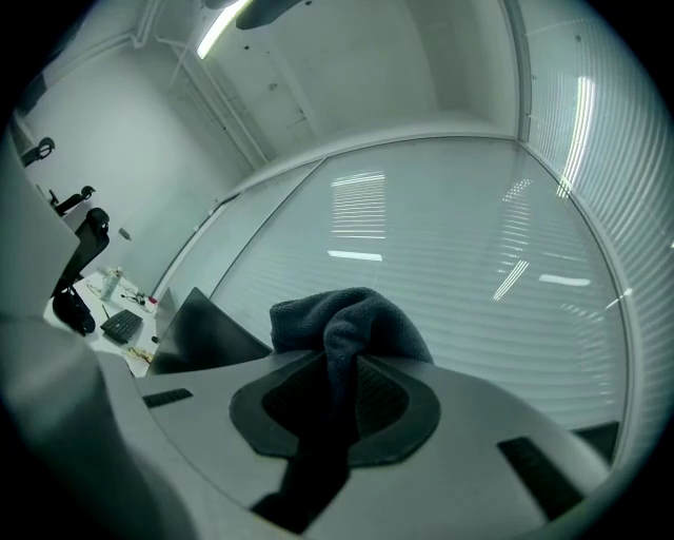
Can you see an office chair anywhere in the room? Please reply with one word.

Yes

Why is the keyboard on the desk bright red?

It isn't red; it's black.

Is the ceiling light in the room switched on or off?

Switched on

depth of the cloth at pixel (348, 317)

Approximately 3.4 inches

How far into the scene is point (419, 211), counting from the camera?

Approximately 16.1 inches

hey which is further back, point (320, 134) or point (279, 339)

Point (320, 134)

